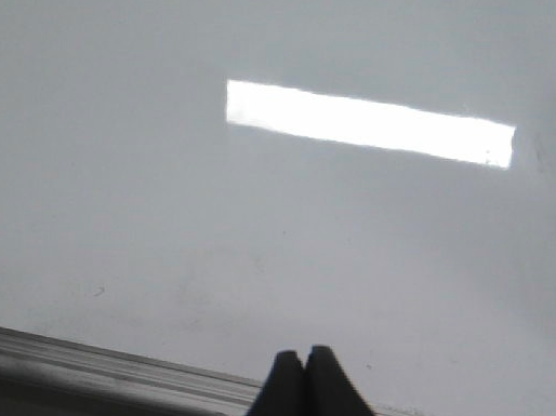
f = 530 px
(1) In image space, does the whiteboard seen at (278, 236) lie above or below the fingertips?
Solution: above
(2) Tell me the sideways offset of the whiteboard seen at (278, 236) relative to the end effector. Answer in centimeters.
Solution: 1.1 centimeters left
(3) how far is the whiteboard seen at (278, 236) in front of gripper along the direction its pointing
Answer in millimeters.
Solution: 143 millimeters
